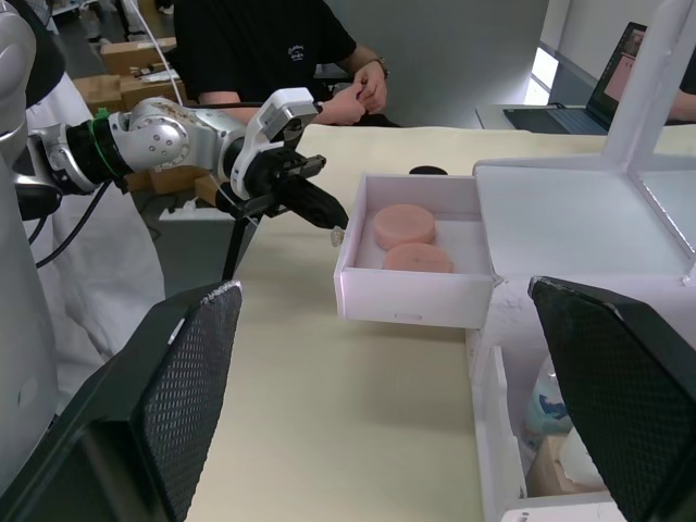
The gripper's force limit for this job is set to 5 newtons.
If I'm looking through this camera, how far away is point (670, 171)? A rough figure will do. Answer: Relative to the camera, point (670, 171) sits at a depth of 36 centimetres.
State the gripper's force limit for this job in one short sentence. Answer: The gripper's force limit is 5 newtons.
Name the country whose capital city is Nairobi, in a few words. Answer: Kenya
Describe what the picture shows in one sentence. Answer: A robot arm reaches toward an open white drawer holding two pink discs at a pale table, with a person in a black shirt seated behind it.
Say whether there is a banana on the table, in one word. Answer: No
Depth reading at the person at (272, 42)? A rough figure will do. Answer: From the lens, the person at (272, 42) is about 103 centimetres away.
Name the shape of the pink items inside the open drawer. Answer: Round, like thick discs
